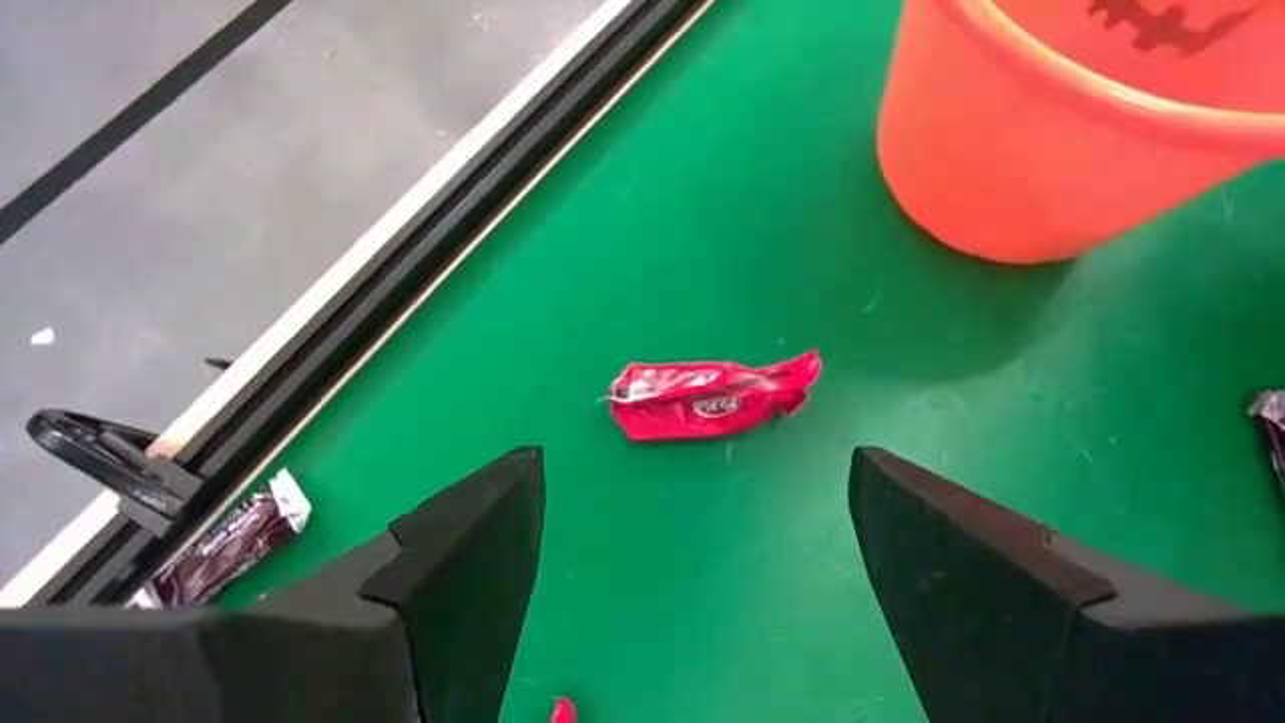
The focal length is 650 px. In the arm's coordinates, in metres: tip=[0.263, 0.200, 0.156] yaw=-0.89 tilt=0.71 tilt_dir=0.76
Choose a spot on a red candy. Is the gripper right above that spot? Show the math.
Red candy: pixel (715, 394)
Where the gripper would land: (702, 557)
Error right in the picture ≈ 0.007 m
Error up in the picture ≈ 0.063 m
Picture right, in the arm's axes = (cos(yaw), sin(yaw)) = (cos(-0.89), sin(-0.89)) = (0.629, -0.777)
Picture up, in the arm's axes = (-sin(yaw), cos(yaw)) = (0.777, 0.629)
Move = error right * picture right + error up * picture up = 0.007 * (0.629, -0.777) + 0.063 * (0.777, 0.629) = (0.053, 0.034) m
New position = tip + move = (0.263, 0.200) + (0.053, 0.034) = (0.316, 0.234) m
Length of the move = sqrt(0.053^2 + 0.034^2) = 0.063 m
Lined up (within 0.02 m)? 0.063 >= 0.02, so no
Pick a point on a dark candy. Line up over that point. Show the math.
Dark candy: pixel (229, 541)
Where the gripper would land: (702, 557)
Error right in the picture ≈ -0.188 m
Error up in the picture ≈ 0.006 m
Picture right, in the arm's axes = (cos(yaw), sin(yaw)) = (cos(-0.89), sin(-0.89)) = (0.629, -0.777)
Picture up, in the arm's axes = (-sin(yaw), cos(yaw)) = (0.777, 0.629)
Move = error right * picture right + error up * picture up = -0.188 * (0.629, -0.777) + 0.006 * (0.777, 0.629) = (-0.114, 0.150) m
New position = tip + move = (0.263, 0.200) + (-0.114, 0.150) = (0.149, 0.350) m
Length of the move = sqrt((-0.114)^2 + 0.150^2) = 0.188 m
Lined up already (within 0.02 m)? 0.188 >= 0.02, so no
